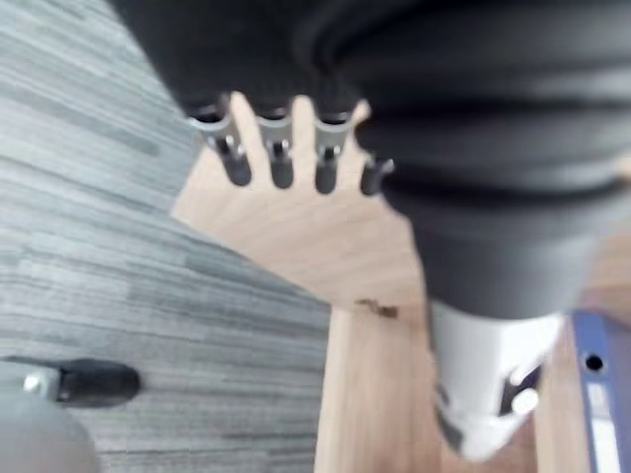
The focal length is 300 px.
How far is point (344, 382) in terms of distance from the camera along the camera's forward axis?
25.98 inches

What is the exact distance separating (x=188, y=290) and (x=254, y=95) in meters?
0.575

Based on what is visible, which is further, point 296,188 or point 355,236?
point 355,236

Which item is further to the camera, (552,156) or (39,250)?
(39,250)

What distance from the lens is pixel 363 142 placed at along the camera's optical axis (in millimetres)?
61

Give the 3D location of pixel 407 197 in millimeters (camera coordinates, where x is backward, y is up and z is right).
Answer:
(-62, 10, 18)

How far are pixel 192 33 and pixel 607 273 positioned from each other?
398 mm

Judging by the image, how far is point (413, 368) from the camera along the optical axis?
78.6 cm

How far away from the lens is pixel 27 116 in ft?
1.620

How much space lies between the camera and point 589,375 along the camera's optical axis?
42.4 cm

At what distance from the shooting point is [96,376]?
0.457m

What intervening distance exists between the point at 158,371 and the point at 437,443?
69.6 cm

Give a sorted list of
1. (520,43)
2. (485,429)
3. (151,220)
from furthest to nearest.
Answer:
1. (151,220)
2. (485,429)
3. (520,43)

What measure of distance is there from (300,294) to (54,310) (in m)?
0.440

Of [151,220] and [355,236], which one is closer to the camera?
[355,236]

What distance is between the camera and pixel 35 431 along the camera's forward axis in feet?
0.674

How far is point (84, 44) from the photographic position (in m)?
0.571

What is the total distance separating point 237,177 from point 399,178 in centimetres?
9.7

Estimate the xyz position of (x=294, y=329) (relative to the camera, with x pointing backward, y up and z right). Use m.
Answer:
(-0.683, -0.197, -0.067)

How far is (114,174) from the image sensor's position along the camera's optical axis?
55.0 cm

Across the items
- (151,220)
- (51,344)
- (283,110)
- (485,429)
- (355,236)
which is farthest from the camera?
(151,220)

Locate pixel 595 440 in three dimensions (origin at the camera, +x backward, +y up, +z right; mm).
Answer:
(-395, -268, 370)

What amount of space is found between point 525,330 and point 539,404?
39.5cm
